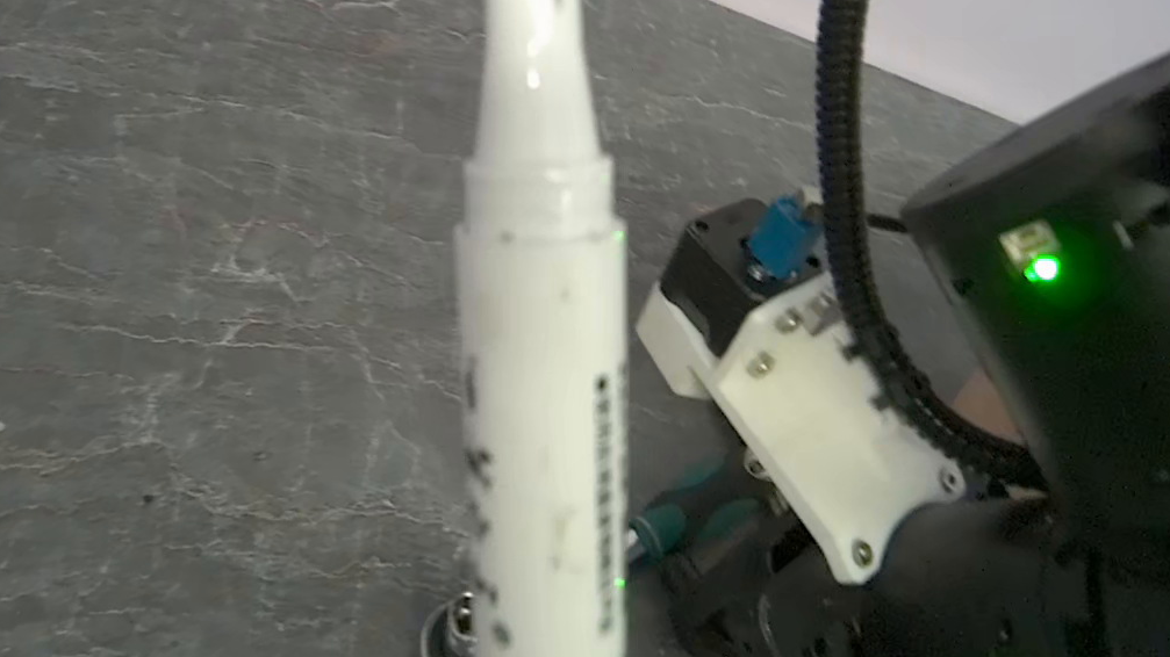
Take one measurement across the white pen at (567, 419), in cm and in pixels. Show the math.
Real span ≈ 1.3 cm
Edge pixels: (464, 419), (626, 419)
Span in the image = 626 − 464 = 162 px
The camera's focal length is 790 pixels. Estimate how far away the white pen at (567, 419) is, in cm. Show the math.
Distance from the camera = focal length × real span ÷ span in the image = 790 × 1.3 ÷ 162 = 6.3 cm
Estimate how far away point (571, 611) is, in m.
0.065
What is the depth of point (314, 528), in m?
0.270
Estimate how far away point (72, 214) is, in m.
0.314
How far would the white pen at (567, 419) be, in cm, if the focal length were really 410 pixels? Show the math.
Distance from the camera = focal length × real span ÷ span in the image = 410 × 1.3 ÷ 162 = 3.3 cm
